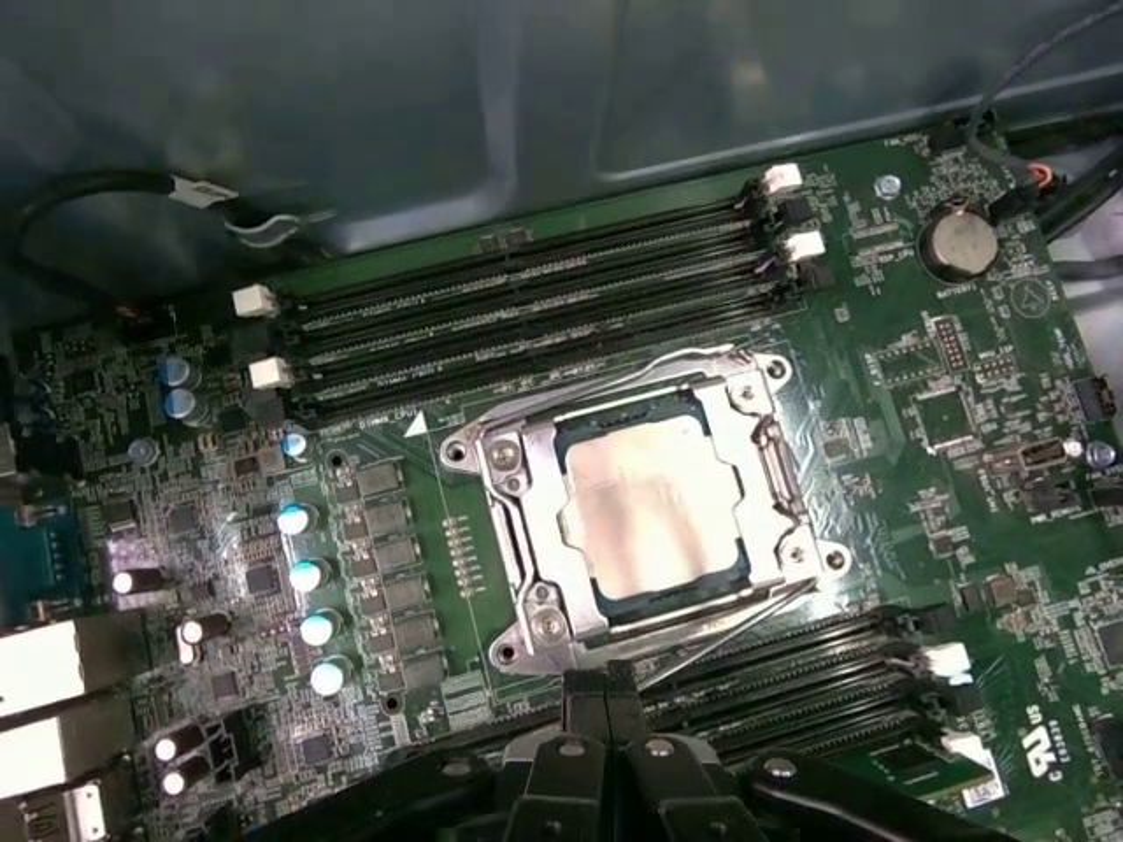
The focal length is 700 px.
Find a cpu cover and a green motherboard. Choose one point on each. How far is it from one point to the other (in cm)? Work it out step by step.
Cpu cover: pixel (529, 509), depth ≈ 18.6 cm
Green motherboard: pixel (983, 476), depth ≈ 20.0 cm
Difference across the image ≈ 13.1 cm
Depth difference = 20.0 - 18.6 = 1.4 cm
Total distance = sqrt(difference across the image^2 + depth difference^2) = sqrt(13.1^2 + 1.4^2) = 13.2 cm
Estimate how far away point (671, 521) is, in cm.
18.5
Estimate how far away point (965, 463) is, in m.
0.201
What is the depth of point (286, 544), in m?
0.186
